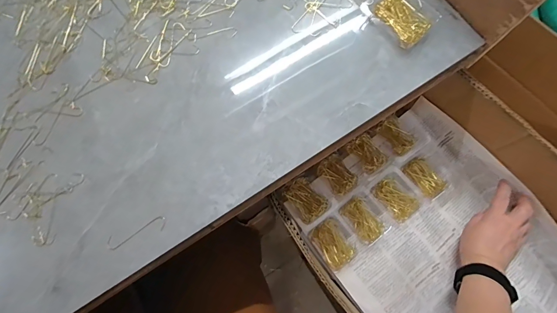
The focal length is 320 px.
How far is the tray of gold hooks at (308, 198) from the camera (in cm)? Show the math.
Edges: (292, 181), (319, 216)
Real size ≈ 7.4 cm
Size in pixels = √((319 - 292)² + (216 - 181)²) = 44 px
Depth = focal length × real size / size in pixels = 320 × 7.4 / 44 = 53.8 cm
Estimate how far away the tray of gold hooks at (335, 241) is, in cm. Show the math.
Edges: (318, 224), (346, 264)
Real size ≈ 8.0 cm
Size in pixels = √((346 - 318)² + (264 - 224)²) = 49 px
Depth = focal length × real size / size in pixels = 320 × 8.0 / 49 = 52.2 cm
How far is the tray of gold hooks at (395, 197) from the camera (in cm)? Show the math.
Edges: (379, 181), (410, 216)
Real size ≈ 8.0 cm
Size in pixels = √((410 - 379)² + (216 - 181)²) = 47 px
Depth = focal length × real size / size in pixels = 320 × 8.0 / 47 = 54.5 cm
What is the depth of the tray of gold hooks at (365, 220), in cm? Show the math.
Edges: (346, 202), (377, 239)
Real size ≈ 8.0 cm
Size in pixels = √((377 - 346)² + (239 - 202)²) = 48 px
Depth = focal length × real size / size in pixels = 320 × 8.0 / 48 = 53.3 cm
